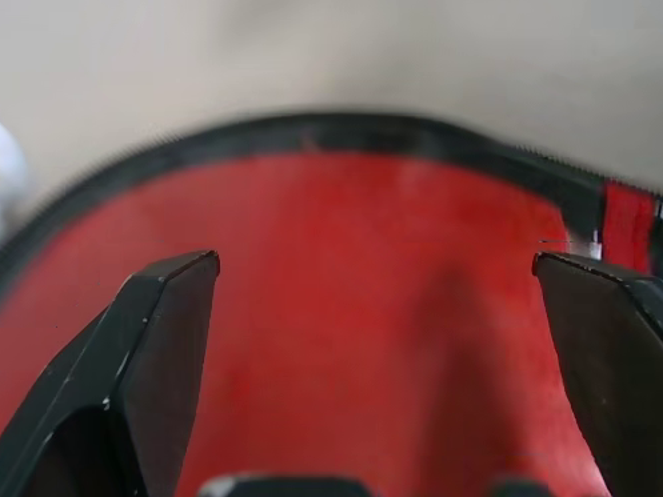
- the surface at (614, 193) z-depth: 5.5 inches.
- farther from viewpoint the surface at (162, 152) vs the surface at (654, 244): The surface at (162, 152).
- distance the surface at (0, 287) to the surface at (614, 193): 6.9 inches.
